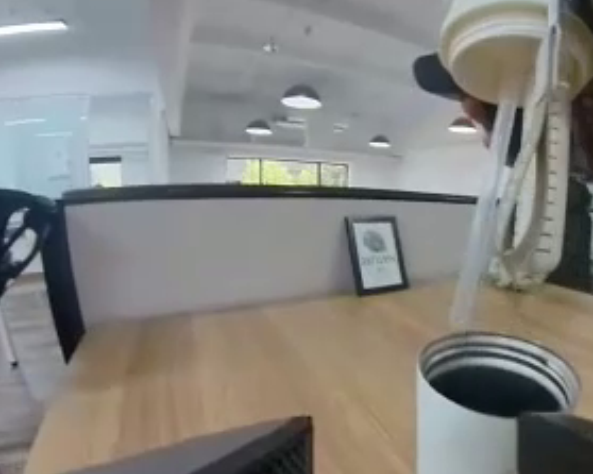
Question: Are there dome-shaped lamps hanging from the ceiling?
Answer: Yes, several dark dome-shaped lamps hang from the ceiling.

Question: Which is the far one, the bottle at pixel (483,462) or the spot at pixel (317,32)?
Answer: the spot at pixel (317,32)

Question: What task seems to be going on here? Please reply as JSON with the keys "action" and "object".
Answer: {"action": "taking off or putting on the lid", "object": "white bottle"}

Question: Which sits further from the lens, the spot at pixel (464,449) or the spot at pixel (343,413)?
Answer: the spot at pixel (343,413)

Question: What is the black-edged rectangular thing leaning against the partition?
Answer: It is a small framed print with a dark round design and some lettering on it.

